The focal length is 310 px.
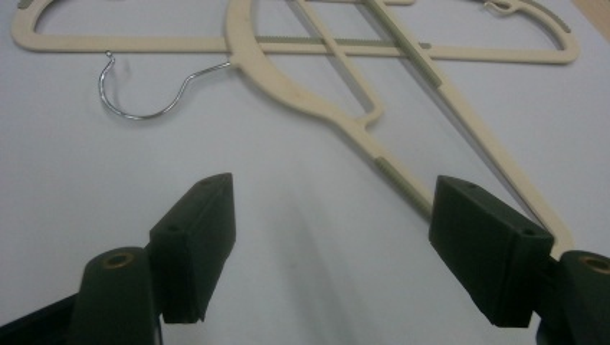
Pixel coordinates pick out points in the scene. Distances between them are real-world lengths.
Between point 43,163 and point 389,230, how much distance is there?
195 mm

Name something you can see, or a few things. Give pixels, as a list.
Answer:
- wire hook (141, 117)

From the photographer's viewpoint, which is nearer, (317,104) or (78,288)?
(78,288)

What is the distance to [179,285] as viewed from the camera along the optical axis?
0.210 ft

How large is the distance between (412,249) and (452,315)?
0.130 ft

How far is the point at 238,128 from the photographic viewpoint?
0.634 ft

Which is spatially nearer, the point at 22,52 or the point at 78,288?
the point at 78,288

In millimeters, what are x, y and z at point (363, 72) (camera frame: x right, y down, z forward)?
(43, -72, 226)

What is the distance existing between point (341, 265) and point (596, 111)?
0.244 metres

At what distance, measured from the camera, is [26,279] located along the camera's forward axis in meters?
0.147

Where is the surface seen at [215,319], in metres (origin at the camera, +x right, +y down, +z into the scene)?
(-0.043, 0.072, 0.151)

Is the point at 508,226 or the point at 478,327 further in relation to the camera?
the point at 478,327

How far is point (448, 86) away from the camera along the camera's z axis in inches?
9.11

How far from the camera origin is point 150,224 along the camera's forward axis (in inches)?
6.45

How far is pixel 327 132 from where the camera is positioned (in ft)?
0.661

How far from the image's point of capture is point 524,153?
219 mm

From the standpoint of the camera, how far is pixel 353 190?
0.619 feet

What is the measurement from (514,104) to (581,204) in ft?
0.273
